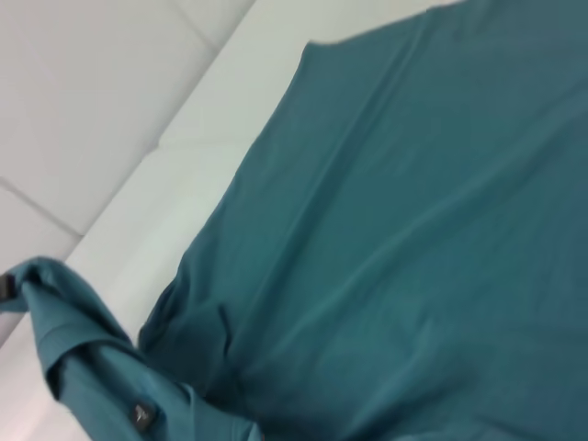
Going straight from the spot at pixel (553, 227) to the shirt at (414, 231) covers 95 mm.
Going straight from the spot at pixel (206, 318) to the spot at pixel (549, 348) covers 296 mm.
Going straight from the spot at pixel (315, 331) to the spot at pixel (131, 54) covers 639 mm.
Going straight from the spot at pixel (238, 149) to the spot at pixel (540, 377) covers 480 mm.
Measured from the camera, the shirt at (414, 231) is 404 mm away.
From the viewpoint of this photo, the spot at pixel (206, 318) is 497 mm away.
